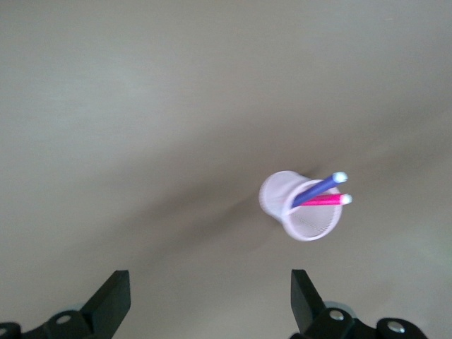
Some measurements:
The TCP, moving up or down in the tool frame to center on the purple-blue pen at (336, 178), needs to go 36 millimetres up.
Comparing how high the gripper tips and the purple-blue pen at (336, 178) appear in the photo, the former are lower.
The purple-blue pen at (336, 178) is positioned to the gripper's right.
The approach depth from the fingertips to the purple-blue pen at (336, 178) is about 213 millimetres.
